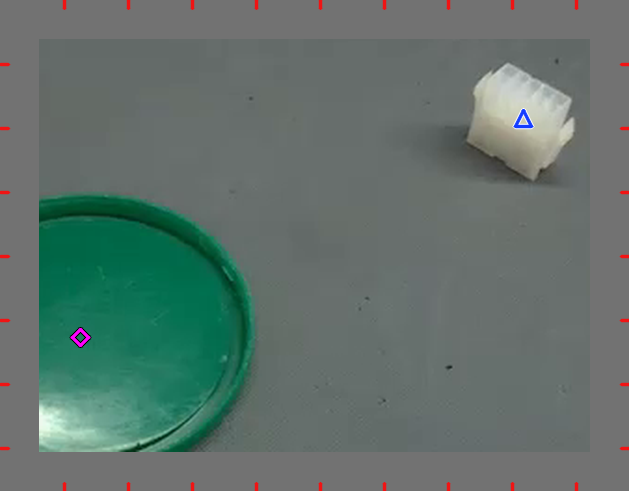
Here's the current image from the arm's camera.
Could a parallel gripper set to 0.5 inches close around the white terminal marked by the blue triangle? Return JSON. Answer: {"answer": false}
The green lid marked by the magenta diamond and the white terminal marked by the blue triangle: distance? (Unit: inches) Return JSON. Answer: {"answer_in": 5.6}
